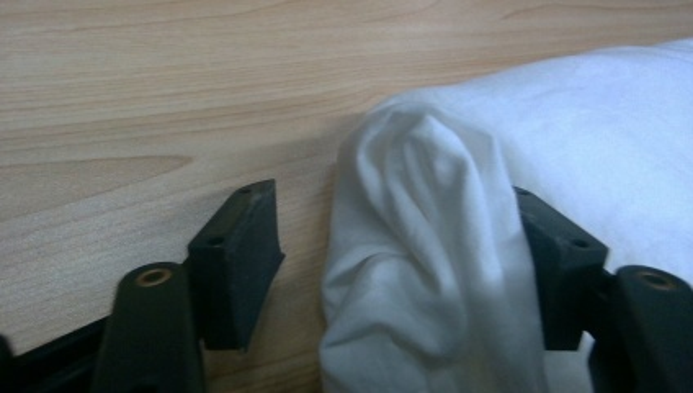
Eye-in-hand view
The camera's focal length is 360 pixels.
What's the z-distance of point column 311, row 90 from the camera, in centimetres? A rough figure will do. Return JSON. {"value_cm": 13}
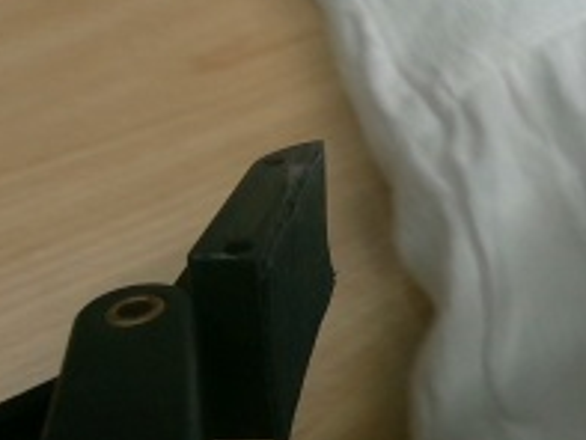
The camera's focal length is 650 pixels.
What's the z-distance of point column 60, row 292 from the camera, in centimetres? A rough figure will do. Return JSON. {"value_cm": 15}
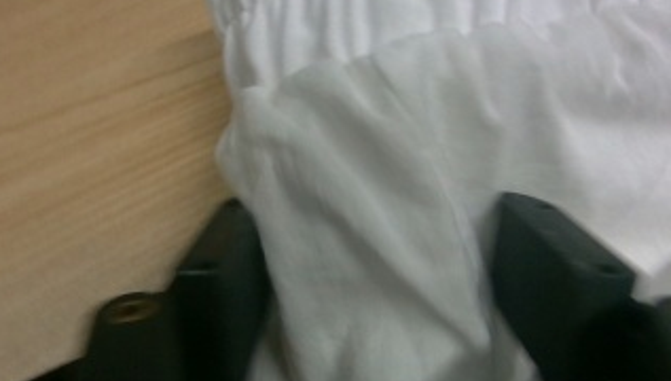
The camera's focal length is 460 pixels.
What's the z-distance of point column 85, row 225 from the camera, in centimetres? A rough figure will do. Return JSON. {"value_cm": 11}
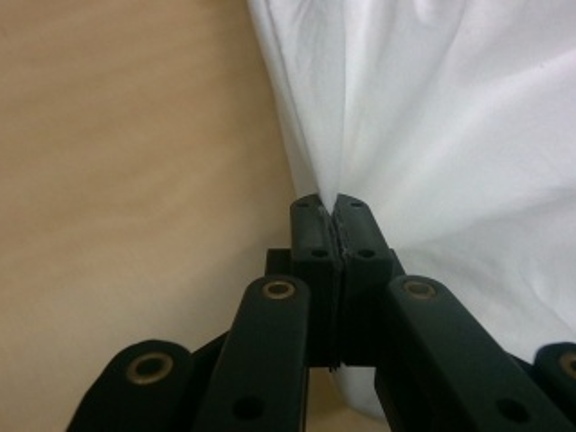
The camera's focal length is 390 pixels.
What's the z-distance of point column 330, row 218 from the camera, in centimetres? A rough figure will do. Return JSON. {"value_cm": 10}
